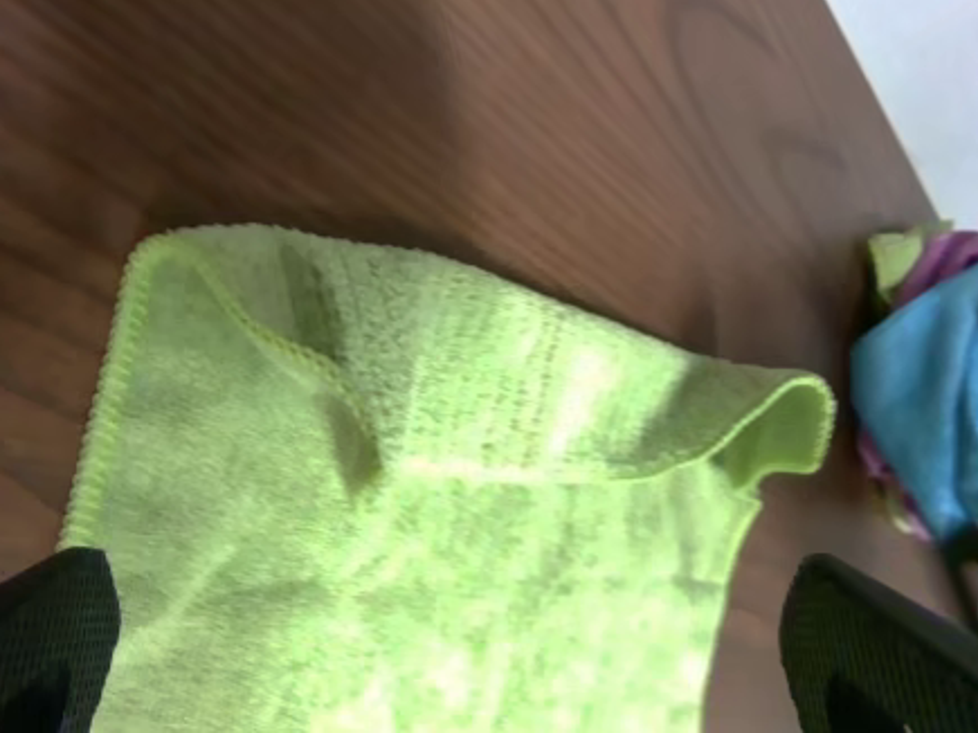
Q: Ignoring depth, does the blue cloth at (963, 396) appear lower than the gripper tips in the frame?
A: No.
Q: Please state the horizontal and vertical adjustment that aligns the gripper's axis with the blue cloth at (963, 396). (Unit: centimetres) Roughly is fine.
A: Go 30cm right and 15cm down.
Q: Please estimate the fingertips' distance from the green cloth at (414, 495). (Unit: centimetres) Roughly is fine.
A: It's 12cm.
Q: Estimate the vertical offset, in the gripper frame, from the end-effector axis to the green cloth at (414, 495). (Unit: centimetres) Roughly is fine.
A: Go 7cm down.
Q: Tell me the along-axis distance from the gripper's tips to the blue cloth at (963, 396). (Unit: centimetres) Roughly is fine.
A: That'd be 29cm.
